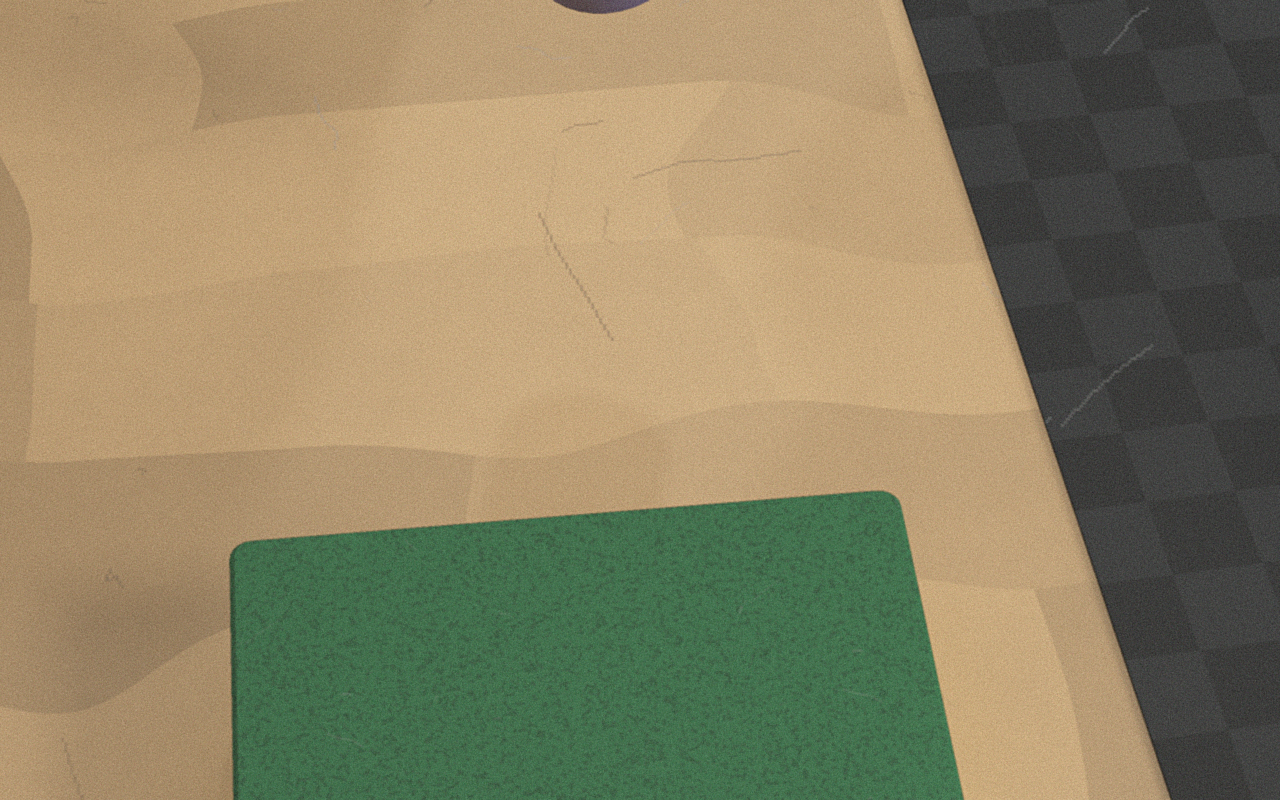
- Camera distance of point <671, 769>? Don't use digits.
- forty-four centimetres
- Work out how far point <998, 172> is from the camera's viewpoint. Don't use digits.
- fifty-seven centimetres
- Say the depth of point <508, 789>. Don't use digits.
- forty-four centimetres
